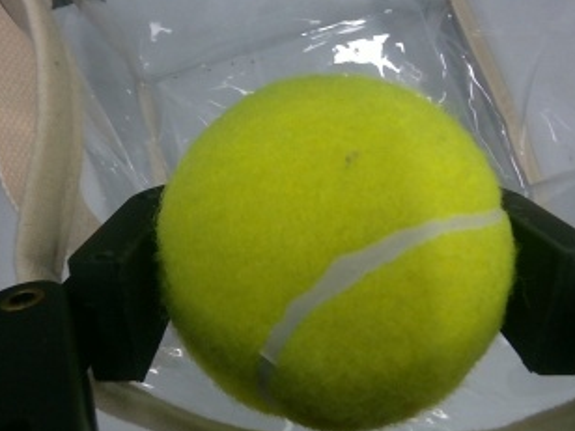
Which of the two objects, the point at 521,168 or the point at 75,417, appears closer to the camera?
the point at 75,417

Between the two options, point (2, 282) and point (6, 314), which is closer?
point (6, 314)

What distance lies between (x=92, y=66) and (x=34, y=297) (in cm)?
30.0

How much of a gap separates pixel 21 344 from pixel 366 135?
57 millimetres

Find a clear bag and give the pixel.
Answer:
(271, 51)

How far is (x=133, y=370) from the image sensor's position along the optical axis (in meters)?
0.074

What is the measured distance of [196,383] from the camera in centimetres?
27.0

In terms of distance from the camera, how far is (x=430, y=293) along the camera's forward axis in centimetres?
5.3

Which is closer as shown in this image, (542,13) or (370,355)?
(370,355)

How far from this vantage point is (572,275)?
0.221 ft

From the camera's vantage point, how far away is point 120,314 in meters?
0.070

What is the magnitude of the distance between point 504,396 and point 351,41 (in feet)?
0.857

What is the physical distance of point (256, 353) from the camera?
0.181 ft

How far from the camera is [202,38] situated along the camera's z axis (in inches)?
12.36

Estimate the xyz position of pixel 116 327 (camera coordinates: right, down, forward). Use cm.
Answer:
(-3.0, 2.0, 7.1)

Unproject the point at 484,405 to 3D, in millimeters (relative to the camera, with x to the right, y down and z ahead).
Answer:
(122, 118, 248)

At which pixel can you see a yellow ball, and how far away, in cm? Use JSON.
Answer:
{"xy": [336, 249], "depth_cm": 5.2}

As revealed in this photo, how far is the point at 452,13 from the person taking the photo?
0.293 m

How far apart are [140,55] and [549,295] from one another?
12.84 inches
